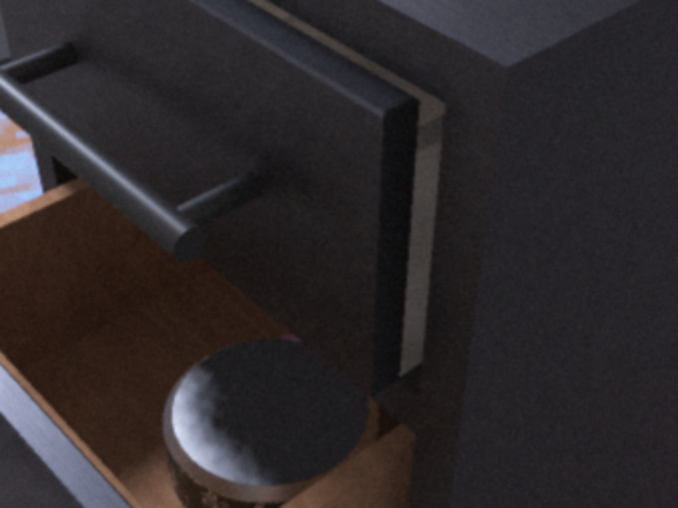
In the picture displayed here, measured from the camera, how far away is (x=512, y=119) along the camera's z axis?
245 mm

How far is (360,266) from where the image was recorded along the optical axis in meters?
0.29

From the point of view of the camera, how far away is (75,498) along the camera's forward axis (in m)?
0.31

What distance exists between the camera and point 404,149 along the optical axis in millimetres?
267

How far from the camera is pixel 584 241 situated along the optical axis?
0.991 feet

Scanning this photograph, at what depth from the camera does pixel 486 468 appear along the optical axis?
0.34 m
